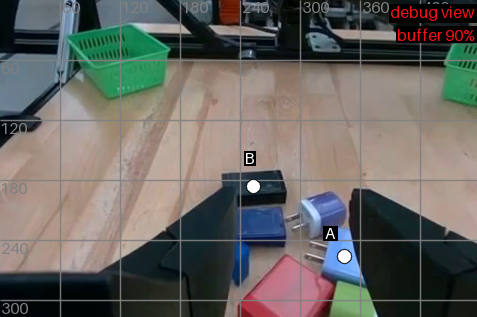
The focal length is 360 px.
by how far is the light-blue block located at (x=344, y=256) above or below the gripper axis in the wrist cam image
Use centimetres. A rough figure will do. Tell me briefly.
Moving 12 cm down aligns it.
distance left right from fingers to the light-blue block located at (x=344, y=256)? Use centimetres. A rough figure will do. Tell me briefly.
Looks like 5 cm to the right.
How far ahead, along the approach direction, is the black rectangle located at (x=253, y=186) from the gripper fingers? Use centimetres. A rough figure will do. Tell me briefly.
21 cm ahead.
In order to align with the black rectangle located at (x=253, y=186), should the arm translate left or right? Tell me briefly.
The black rectangle located at (x=253, y=186)? left.
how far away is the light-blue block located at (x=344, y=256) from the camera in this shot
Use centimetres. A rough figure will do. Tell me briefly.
Maybe 27 cm.
